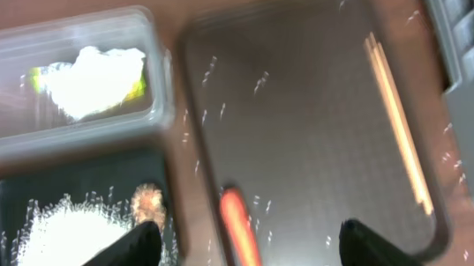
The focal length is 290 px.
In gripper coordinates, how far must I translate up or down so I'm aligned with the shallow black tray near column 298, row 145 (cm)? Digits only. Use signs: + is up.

-11.8

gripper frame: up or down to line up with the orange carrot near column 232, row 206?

down

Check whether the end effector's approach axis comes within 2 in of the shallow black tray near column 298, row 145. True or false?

False

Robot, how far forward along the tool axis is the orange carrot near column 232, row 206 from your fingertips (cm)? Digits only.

21.7

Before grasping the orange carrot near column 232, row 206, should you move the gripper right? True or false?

False

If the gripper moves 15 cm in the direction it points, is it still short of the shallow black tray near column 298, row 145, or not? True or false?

True

